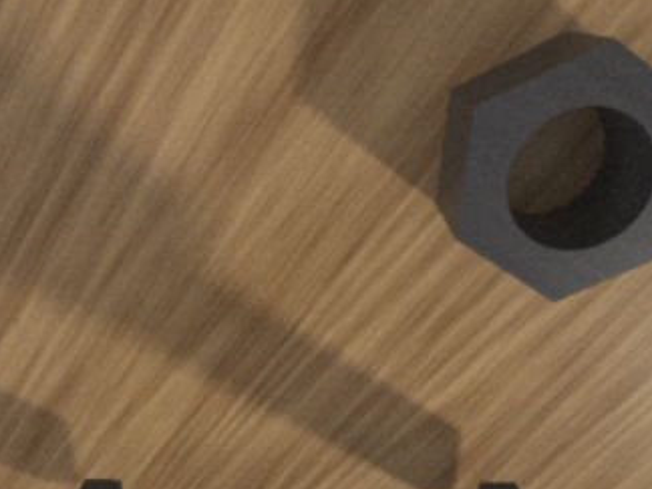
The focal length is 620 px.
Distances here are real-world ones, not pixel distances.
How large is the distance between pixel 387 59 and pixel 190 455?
0.276ft

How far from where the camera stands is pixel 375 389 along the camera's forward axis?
0.118m

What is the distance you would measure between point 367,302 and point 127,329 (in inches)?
1.73

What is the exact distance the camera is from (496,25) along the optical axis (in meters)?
0.095

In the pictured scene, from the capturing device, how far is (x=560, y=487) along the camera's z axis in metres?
0.128

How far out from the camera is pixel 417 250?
0.108 meters

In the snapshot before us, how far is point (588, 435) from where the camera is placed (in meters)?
0.123

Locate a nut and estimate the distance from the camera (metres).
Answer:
[622, 188], 0.095 metres

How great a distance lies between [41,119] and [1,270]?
0.094 ft

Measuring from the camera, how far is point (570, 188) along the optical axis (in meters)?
0.104

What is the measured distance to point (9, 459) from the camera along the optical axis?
0.406ft

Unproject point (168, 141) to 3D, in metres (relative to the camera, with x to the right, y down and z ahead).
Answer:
(-0.025, -0.016, 0.101)

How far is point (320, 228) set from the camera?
106mm

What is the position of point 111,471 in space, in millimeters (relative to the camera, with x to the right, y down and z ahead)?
(-44, 46, 125)
